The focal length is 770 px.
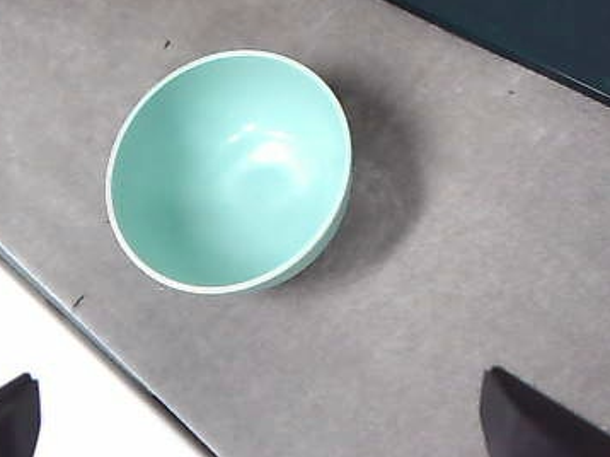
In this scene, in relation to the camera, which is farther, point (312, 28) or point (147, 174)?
point (312, 28)

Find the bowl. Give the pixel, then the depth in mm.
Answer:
(229, 171), 401 mm

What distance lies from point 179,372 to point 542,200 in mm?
194

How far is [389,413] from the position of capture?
353mm

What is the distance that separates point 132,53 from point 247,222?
0.464 ft

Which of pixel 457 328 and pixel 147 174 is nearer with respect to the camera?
pixel 457 328

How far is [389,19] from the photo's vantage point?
413 millimetres

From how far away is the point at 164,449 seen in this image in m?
0.38

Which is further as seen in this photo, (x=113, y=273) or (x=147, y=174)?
(x=113, y=273)

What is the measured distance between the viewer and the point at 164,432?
37.9cm

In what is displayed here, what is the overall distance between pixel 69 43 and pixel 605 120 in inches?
12.28

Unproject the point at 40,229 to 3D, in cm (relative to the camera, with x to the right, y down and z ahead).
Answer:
(-15.3, 0.1, 43.5)

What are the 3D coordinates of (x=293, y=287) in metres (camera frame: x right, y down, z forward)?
(-0.006, 0.029, 0.384)

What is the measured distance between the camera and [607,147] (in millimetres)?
361

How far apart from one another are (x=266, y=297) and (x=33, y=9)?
25.7 centimetres

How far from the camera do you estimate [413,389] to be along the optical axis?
1.160ft

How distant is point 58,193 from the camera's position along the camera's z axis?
0.44 meters

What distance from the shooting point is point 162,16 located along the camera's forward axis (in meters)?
0.46
